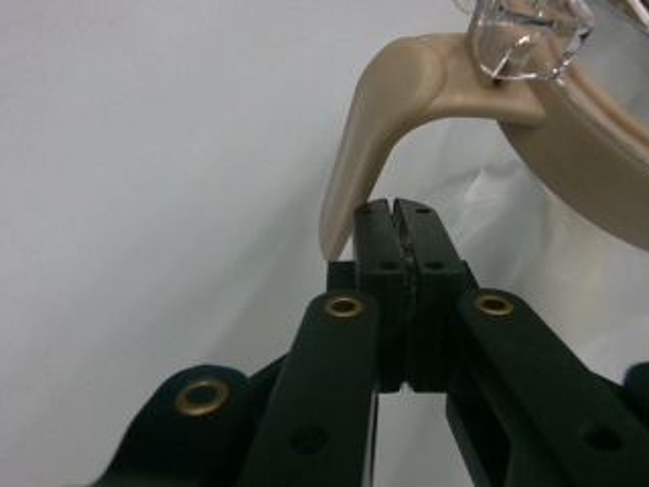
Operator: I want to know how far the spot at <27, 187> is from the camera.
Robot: 157 millimetres.
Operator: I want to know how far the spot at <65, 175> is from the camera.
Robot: 160 millimetres.
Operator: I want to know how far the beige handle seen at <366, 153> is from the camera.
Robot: 101 millimetres.
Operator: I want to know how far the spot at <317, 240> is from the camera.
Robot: 157 millimetres.
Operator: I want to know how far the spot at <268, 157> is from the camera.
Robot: 172 millimetres.
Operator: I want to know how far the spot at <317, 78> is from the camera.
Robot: 194 millimetres.
